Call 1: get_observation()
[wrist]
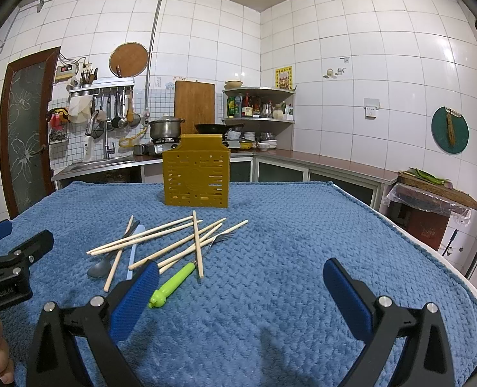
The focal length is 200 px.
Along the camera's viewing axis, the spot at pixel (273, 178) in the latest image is 5.0 ft out.
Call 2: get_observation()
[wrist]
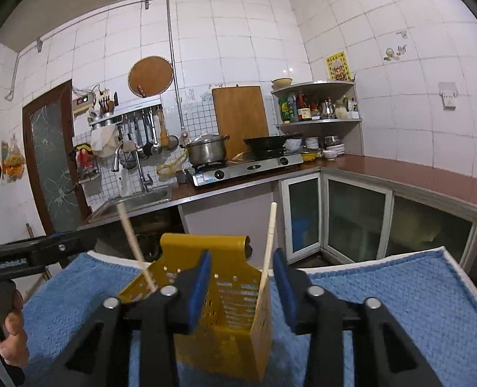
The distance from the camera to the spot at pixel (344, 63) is 4.1 ft.
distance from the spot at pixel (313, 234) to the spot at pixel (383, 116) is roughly 3.5 ft
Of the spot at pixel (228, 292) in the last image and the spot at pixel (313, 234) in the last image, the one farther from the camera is the spot at pixel (313, 234) in the last image.
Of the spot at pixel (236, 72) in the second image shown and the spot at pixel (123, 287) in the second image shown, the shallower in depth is the spot at pixel (123, 287) in the second image shown.
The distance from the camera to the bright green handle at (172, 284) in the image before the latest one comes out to 0.7 ft.
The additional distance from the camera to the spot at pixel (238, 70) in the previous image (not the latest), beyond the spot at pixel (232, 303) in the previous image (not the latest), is 5.8 ft.
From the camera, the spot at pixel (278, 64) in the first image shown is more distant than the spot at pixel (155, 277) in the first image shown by 5.8 ft.
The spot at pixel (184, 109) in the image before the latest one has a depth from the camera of 5.6 ft.
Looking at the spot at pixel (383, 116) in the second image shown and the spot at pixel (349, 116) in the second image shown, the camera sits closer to the spot at pixel (383, 116) in the second image shown.
